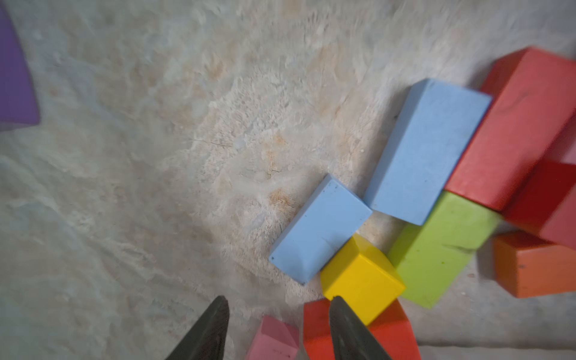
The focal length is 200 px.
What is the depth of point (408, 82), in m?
0.100
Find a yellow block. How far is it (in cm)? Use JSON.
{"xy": [358, 275], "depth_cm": 9.9}
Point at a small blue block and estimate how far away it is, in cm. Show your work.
Pixel: (333, 214)
Opposite edges: (284, 272), (351, 192)
Size in pixels = sqrt((351 - 284)^2 + (272 - 192)^2) = 104 px
True size ≈ 5.8 cm
Depth = focal length * true size / size in pixels = 200 * 5.8 / 104 = 11.2 cm
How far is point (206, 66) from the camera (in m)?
0.110
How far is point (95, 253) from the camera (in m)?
0.152
